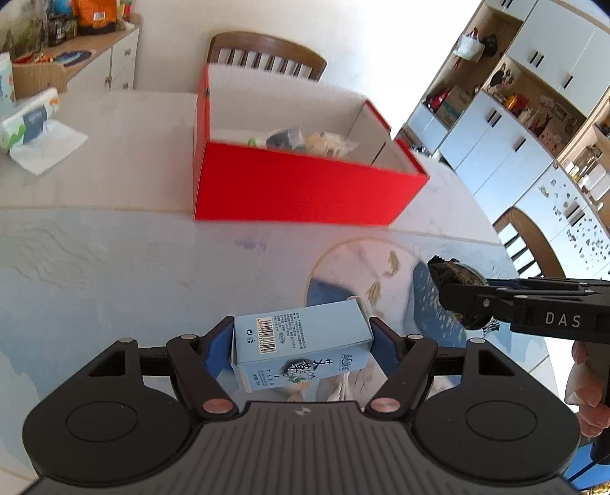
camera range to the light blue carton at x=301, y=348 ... 13 cm.
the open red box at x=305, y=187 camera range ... 29 cm.
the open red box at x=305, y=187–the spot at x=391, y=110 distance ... 122 cm.
